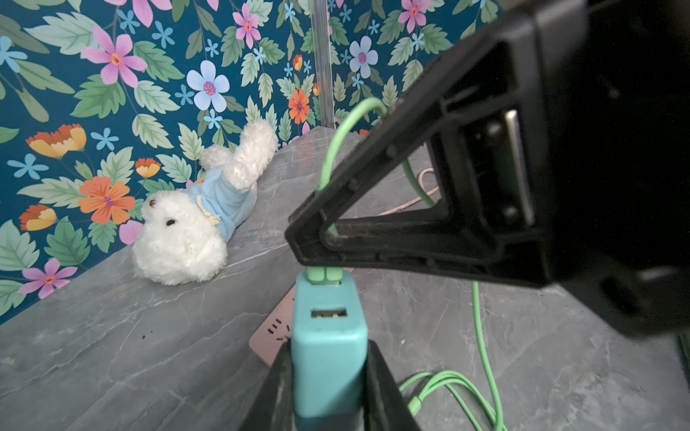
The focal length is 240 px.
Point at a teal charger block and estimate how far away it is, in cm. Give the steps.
Pixel: (329, 324)
Endpoints: (291, 344), (367, 344)
Size in pixels = 367 - 291 = 76 px
True size ≈ 2.3 cm
Distance from the camera = focal length × true size / size in pixels = 240 × 2.3 / 76 = 7.3 cm
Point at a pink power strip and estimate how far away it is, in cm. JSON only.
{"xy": [274, 333], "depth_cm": 26.9}
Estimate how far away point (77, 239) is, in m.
0.391
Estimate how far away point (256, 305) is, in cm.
32.6
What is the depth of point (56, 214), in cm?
36.5
